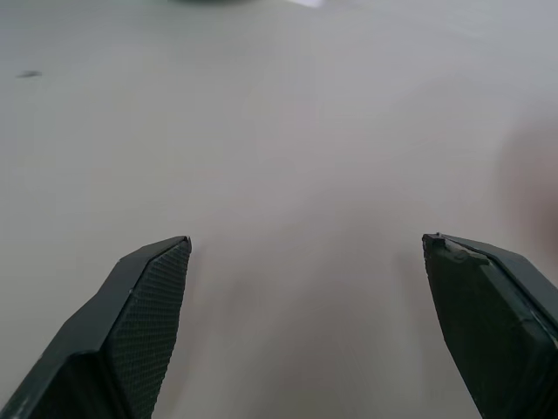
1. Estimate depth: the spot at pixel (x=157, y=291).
I'd estimate 7.6 cm.
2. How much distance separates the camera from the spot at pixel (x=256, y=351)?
Approximately 9.4 cm.
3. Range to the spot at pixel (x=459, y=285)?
It's about 7.9 cm away.
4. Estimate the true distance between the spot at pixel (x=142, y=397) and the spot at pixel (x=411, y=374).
They're about 6.1 cm apart.
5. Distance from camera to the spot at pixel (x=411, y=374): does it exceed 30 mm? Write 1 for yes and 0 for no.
1
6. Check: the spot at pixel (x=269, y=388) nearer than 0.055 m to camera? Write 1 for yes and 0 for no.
0
